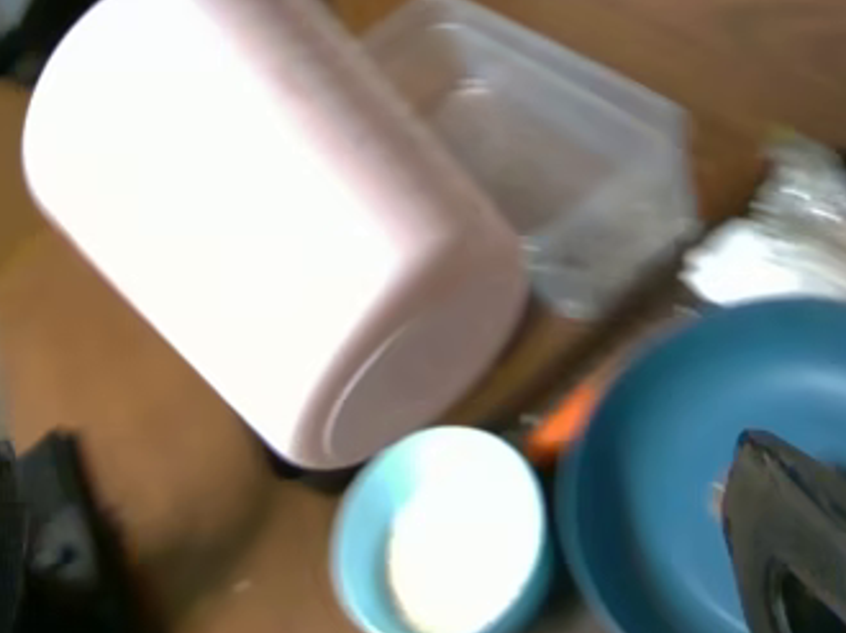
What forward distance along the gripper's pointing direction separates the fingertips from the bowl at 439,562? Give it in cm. 26.5 centimetres more.
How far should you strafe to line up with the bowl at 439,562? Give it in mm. From here, 33 millimetres right.
